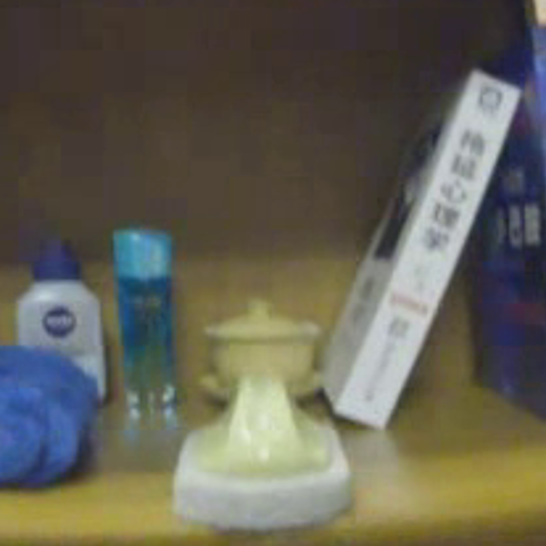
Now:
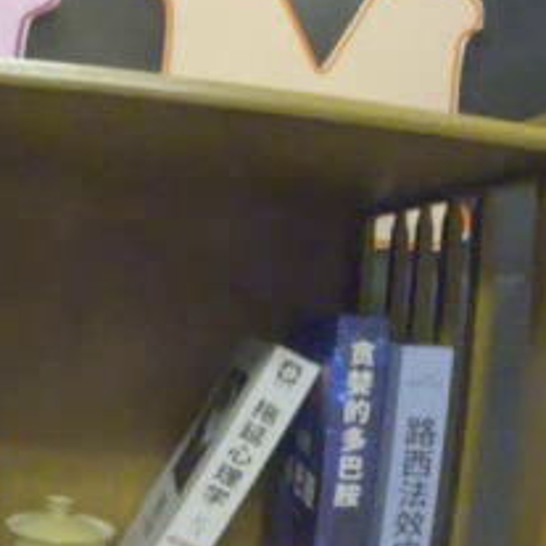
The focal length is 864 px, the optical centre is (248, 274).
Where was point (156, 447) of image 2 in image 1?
[350, 243]
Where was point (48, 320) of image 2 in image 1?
[223, 130]
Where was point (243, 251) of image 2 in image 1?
[410, 43]
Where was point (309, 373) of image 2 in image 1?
[511, 96]
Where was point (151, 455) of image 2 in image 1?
[346, 251]
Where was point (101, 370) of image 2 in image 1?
[285, 175]
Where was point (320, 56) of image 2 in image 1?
out of view
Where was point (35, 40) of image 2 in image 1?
out of view
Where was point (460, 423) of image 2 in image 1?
out of view
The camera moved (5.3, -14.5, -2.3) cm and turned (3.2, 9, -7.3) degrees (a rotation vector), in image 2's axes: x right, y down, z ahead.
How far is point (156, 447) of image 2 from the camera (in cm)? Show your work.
Match in image 1: (350, 243)
Lens distortion: too large to triangulate
Depth ≈ 71.3 cm
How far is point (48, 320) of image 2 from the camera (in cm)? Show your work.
Match in image 1: (223, 130)
Lens distortion: too large to triangulate
Depth ≈ 70.0 cm
